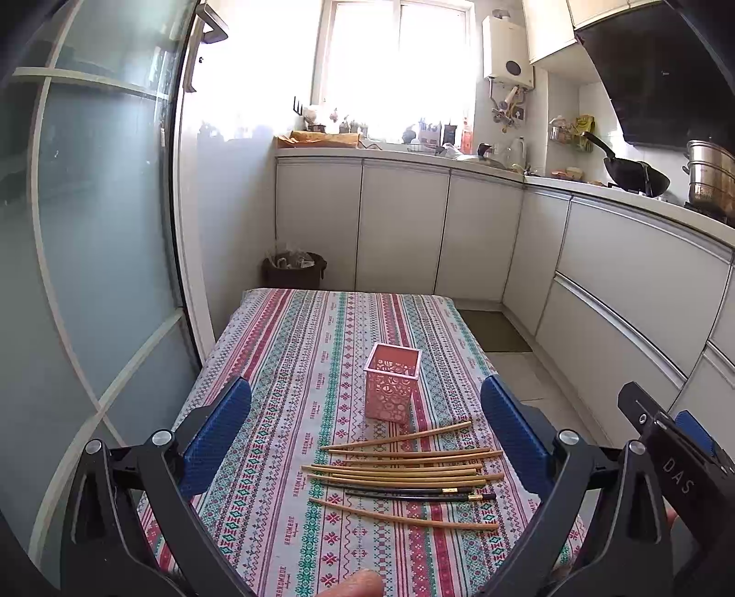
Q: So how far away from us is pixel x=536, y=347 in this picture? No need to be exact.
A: Roughly 1.10 m.
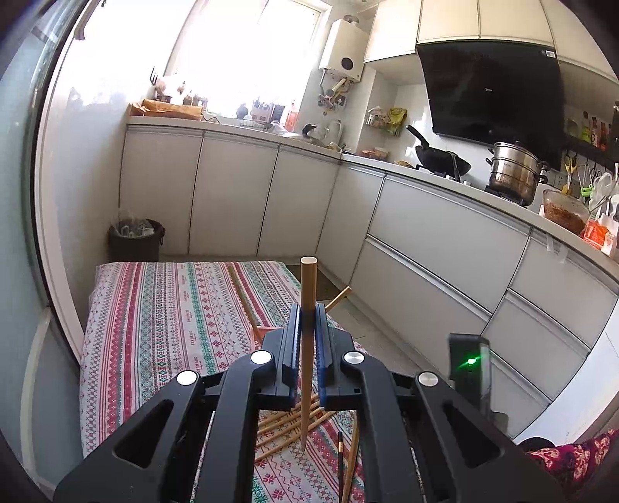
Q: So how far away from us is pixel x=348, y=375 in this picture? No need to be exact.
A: Roughly 0.07 m.
